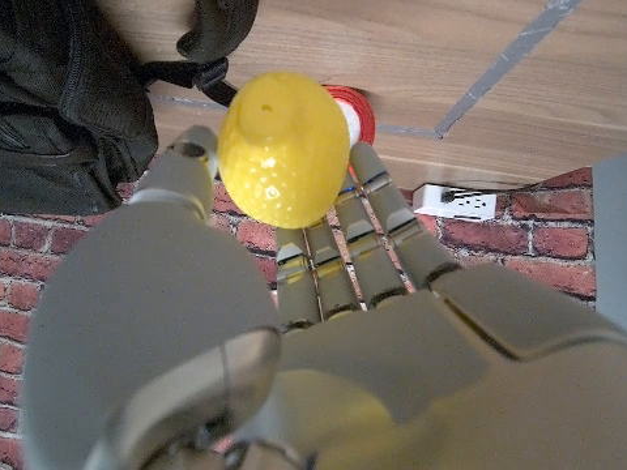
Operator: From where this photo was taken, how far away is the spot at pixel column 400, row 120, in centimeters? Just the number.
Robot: 36.3
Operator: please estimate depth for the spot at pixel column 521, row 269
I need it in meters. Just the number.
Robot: 0.614
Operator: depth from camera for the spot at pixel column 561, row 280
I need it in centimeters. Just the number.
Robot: 60.0
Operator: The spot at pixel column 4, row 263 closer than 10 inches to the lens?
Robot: nope
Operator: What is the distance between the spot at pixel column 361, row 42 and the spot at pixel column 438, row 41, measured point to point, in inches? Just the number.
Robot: 2.4
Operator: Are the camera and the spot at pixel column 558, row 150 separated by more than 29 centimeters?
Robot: yep
